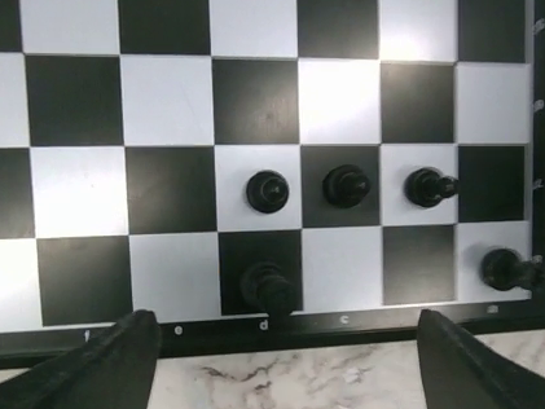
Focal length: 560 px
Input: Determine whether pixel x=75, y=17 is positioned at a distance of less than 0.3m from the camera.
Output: Yes
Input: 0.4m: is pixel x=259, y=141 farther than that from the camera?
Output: No
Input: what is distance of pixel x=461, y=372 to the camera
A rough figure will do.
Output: 0.10m
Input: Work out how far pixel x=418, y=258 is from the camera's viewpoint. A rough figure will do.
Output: 0.22m
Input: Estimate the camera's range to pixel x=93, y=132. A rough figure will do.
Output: 0.20m
